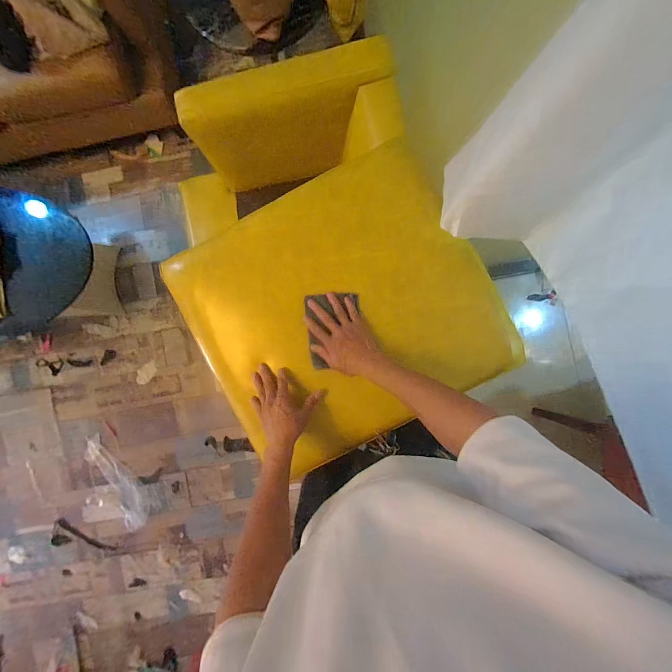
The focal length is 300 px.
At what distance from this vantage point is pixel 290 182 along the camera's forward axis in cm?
115.5

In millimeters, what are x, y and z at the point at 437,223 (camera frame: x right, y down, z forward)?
(209, -232, 623)

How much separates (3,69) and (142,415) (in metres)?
1.52

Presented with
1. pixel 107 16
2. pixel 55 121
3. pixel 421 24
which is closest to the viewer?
pixel 421 24

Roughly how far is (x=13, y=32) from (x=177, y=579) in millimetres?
2464

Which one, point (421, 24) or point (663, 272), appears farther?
point (421, 24)

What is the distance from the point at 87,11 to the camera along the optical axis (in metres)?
1.09

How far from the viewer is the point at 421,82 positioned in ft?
2.88

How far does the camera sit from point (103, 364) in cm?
155.5

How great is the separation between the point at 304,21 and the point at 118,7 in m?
0.79

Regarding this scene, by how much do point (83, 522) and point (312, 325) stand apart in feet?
5.99

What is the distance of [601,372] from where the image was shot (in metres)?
0.56

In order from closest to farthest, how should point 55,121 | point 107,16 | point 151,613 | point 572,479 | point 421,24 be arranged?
point 572,479 → point 421,24 → point 107,16 → point 55,121 → point 151,613

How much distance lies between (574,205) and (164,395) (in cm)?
169.4

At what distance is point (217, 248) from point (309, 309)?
0.25 metres

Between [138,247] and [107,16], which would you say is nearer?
[107,16]

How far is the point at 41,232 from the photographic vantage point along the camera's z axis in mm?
1253

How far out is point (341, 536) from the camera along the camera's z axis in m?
0.33

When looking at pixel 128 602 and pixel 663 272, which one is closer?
pixel 663 272

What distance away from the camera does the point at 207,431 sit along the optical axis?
4.907ft

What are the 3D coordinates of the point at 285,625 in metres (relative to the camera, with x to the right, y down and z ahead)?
(-0.047, 0.270, 0.281)

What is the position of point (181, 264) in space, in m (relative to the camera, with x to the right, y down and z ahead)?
(-0.351, -0.163, 0.686)

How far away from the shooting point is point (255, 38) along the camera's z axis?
3.346 feet
